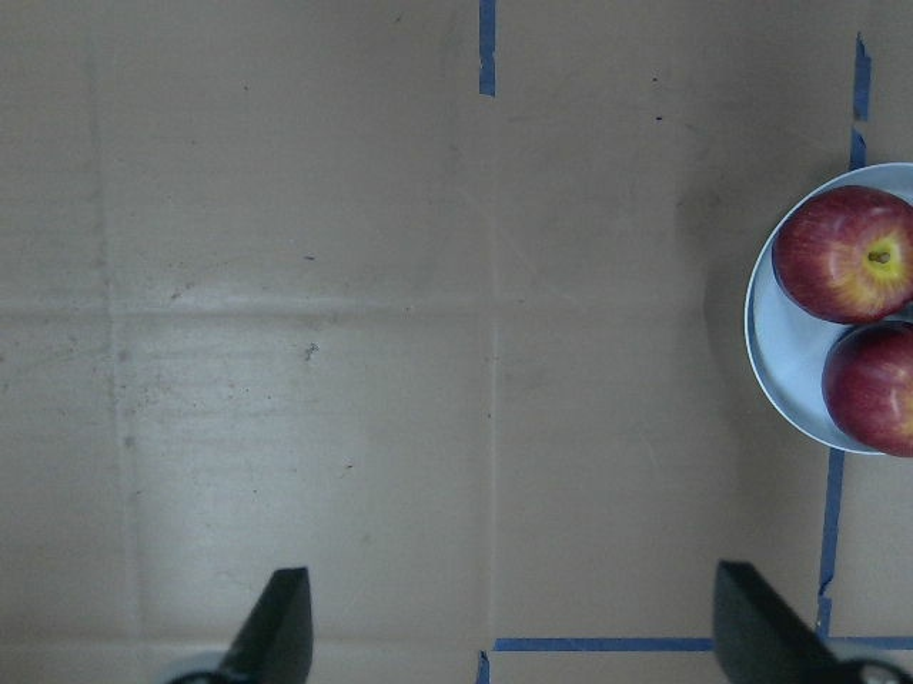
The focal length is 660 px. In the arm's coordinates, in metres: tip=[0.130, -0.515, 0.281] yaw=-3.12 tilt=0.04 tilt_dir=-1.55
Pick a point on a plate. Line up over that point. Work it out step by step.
Plate: pixel (788, 341)
Where the gripper would land: (481, 405)
Error right in the image ≈ 0.198 m
Error up in the image ≈ 0.039 m
Image right, in the arm's axes = (cos(yaw), sin(yaw)) = (cos(-3.12), sin(-3.12)) = (-1.000, -0.022)
Image up, in the arm's axes = (-sin(yaw), cos(yaw)) = (0.022, -1.000)
Move = error right × image right + error up × image up = 0.198 × (-1.000, -0.022) + 0.039 × (0.022, -1.000) = (-0.197, -0.043) m
Target = tip + move = (0.130, -0.515) + (-0.197, -0.043) = (-0.067, -0.558) m
Length of the move = √((-0.197)² + (-0.043)²) = 0.202 m
Lined up to begin with (within 0.02 m)? 0.202 ≥ 0.02, so no
